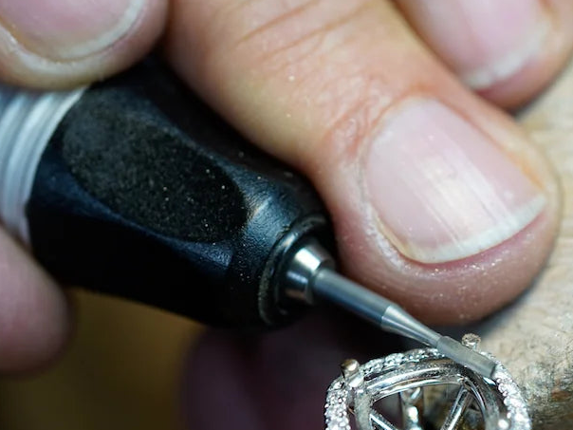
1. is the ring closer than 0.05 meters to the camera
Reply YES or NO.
NO.
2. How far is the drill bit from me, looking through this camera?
0.117 meters.
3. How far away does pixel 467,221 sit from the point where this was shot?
0.125 meters.
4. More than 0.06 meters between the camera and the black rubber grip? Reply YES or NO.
YES.
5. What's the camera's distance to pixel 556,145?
0.135 meters.
